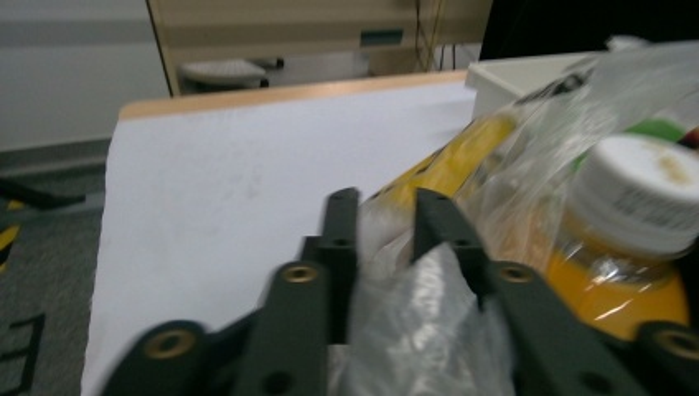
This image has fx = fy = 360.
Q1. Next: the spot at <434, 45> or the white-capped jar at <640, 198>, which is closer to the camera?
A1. The white-capped jar at <640, 198>.

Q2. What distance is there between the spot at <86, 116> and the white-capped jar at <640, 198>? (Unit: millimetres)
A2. 1565 mm.

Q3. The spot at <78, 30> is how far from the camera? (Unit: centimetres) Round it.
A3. 111 cm.

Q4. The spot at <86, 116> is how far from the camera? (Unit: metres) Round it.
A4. 1.25 m.

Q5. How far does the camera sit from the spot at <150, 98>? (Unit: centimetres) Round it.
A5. 132 cm.

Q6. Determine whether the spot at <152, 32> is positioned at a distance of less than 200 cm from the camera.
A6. Yes.

